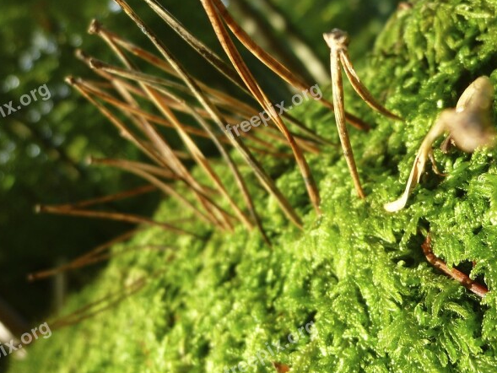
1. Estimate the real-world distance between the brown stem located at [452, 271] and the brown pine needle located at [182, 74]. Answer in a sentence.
The distance of the brown stem located at [452, 271] from the brown pine needle located at [182, 74] is about 4.4 cm.
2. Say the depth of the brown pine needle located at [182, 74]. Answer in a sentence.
The camera sees the brown pine needle located at [182, 74] at a depth of 7.6 cm.
